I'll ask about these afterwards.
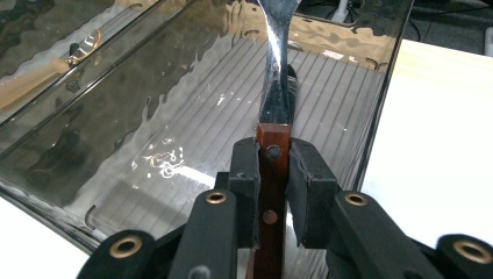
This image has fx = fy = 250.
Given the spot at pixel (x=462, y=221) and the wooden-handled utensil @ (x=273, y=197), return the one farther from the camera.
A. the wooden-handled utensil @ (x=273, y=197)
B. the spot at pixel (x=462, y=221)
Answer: B
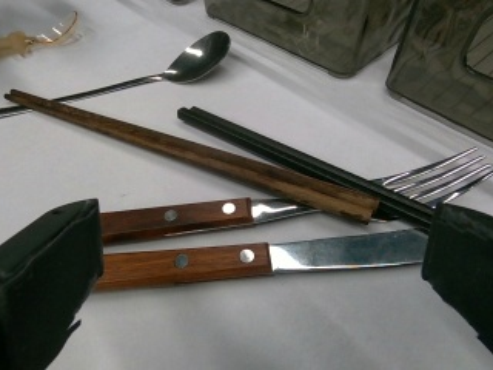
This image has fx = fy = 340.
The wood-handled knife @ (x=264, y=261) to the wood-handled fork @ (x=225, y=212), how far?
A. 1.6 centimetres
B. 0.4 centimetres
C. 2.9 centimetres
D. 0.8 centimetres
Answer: C
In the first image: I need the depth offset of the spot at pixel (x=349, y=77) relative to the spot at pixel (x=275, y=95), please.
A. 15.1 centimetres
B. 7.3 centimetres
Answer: A
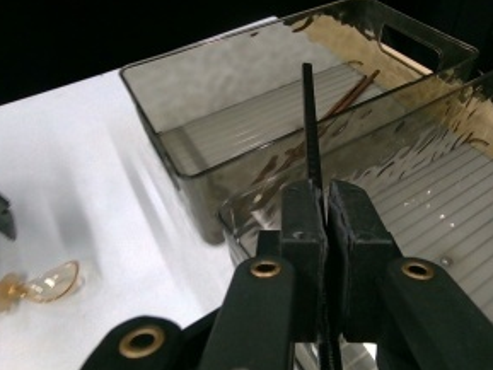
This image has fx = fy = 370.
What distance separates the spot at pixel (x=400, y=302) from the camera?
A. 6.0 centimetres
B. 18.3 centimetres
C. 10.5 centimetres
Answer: A
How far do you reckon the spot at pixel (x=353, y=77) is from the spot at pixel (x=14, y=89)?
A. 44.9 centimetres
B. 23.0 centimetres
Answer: A
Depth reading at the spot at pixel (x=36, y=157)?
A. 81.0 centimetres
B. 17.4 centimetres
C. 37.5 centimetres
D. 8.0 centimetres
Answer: C
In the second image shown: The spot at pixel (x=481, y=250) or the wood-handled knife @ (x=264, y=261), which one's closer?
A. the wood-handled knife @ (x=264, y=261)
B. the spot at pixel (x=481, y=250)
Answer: B
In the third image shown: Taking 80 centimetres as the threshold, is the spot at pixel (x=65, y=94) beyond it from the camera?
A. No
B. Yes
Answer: A
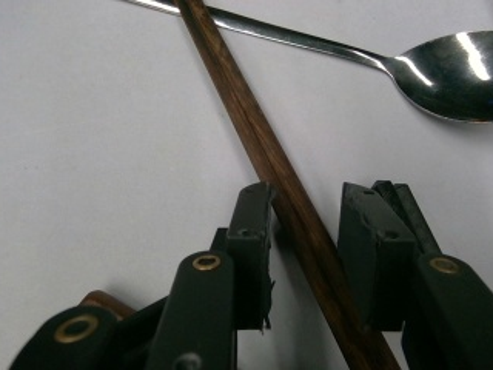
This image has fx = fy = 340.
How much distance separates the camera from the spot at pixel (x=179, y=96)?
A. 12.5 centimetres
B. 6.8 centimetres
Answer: A
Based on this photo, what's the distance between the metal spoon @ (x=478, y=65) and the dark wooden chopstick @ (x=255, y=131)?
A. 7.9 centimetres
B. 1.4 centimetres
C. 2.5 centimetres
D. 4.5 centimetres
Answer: A
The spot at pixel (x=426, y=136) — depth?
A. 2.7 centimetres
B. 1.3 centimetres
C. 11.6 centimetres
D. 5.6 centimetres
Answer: C
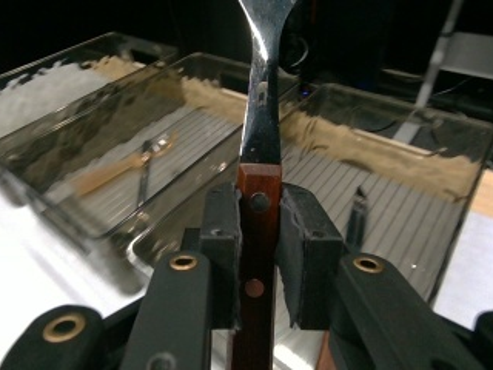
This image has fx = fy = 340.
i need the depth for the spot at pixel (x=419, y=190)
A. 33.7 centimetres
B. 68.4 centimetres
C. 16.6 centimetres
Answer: A
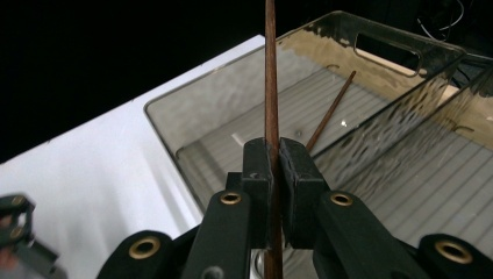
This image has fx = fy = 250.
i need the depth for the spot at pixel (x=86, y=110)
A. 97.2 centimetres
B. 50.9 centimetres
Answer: B
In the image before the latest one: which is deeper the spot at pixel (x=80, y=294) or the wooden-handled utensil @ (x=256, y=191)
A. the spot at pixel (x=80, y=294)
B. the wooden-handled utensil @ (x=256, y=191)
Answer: A
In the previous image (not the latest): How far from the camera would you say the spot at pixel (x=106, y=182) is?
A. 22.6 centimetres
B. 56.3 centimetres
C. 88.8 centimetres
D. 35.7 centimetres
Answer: D
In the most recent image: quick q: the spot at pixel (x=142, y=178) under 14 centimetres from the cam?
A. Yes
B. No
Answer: B
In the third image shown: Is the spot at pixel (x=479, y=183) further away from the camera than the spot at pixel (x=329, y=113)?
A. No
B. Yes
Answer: A
